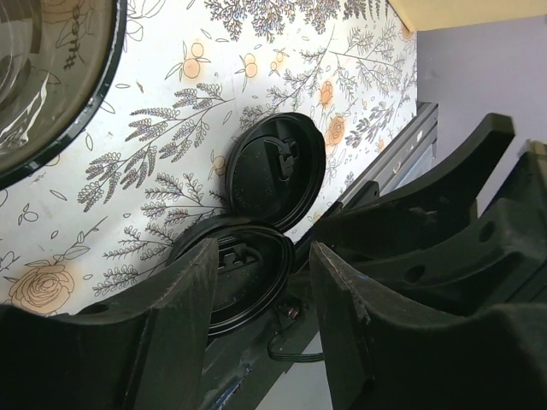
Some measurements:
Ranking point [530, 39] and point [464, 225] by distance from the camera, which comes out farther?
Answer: point [530, 39]
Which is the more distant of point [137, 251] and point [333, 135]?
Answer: point [333, 135]
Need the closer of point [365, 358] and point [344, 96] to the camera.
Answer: point [365, 358]
